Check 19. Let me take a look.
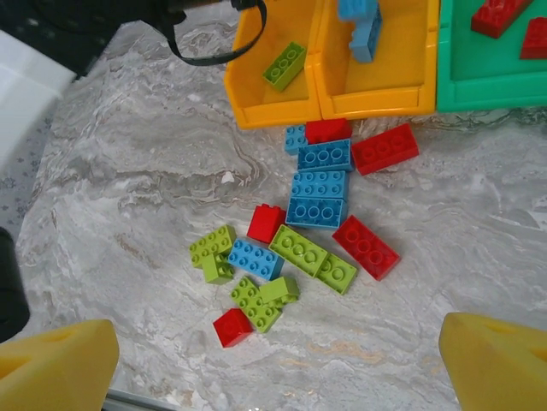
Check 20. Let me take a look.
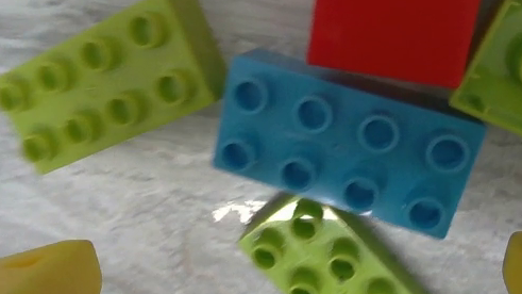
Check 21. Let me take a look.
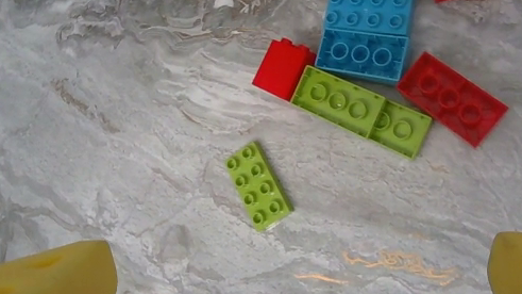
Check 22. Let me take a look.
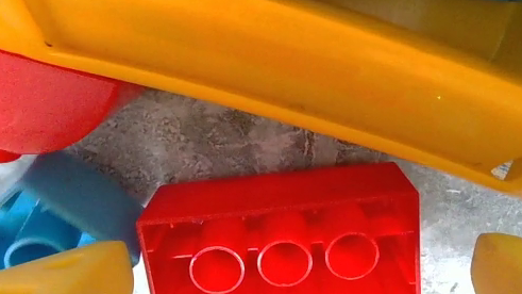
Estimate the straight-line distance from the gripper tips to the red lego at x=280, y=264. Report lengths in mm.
About 9 mm

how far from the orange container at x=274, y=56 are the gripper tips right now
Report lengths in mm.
About 50 mm

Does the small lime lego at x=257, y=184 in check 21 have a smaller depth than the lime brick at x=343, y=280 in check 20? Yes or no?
No

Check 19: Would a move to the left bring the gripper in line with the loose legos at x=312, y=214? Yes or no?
No

